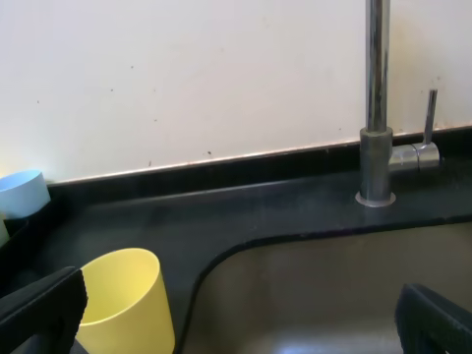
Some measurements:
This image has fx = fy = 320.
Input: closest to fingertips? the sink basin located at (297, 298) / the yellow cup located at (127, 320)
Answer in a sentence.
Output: Comparing the sink basin located at (297, 298) with the yellow cup located at (127, 320), the fingertips are nearer to the yellow cup.
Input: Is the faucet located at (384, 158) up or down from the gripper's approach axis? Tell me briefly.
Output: Move the gripper down.
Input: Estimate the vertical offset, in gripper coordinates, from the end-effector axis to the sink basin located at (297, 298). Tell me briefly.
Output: It's 0.242 m down.
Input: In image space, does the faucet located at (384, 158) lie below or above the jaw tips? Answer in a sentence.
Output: In the 2D image, the faucet located at (384, 158) is above the jaw tips.
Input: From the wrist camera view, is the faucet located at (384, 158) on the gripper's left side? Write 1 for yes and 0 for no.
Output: 0
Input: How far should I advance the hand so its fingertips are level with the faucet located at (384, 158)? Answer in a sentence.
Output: The faucet located at (384, 158) lies ahead of the gripper tips, along the gripper axis, by 0.270 m.
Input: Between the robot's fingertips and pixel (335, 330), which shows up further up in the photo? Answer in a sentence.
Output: The robot's fingertips are further up in the photo.
